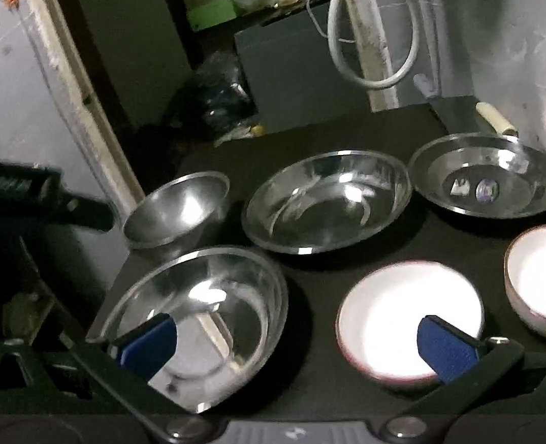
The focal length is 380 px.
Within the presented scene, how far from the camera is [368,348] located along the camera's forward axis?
0.665ft

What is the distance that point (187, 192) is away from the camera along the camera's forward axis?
0.43m

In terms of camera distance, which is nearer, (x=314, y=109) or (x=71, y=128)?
(x=71, y=128)

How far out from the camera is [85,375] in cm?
7.2

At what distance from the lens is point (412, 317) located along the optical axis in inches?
8.39

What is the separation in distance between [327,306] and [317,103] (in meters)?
1.03

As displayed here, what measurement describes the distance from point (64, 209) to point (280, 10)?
1.24 meters

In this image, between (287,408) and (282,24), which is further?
(282,24)

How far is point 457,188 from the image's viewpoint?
0.34m

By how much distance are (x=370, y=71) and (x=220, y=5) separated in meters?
1.32

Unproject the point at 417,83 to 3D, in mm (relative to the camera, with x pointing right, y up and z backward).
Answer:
(238, 233, -566)

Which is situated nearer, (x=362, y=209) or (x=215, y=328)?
(x=215, y=328)

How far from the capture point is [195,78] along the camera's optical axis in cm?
182.0

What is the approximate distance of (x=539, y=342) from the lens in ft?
0.62

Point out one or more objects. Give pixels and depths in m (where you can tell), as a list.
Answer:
- wide steel bowl [326,202]: 0.395 m
- deep steel bowl [201,316]: 0.302 m
- small steel bowl [178,210]: 0.428 m
- white plate [409,321]
- table [470,240]: 0.286 m
- shallow steel plate [488,182]: 0.332 m

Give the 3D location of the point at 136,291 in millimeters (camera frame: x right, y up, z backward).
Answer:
(-124, -62, -323)

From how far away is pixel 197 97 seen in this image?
5.912 feet

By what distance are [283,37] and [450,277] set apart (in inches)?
41.57
